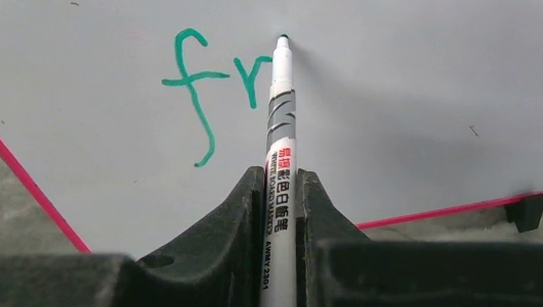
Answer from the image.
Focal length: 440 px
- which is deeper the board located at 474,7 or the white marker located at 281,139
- the board
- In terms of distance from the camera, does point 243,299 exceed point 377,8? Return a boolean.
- false
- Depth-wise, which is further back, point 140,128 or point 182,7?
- point 140,128
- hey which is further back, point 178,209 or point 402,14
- point 178,209
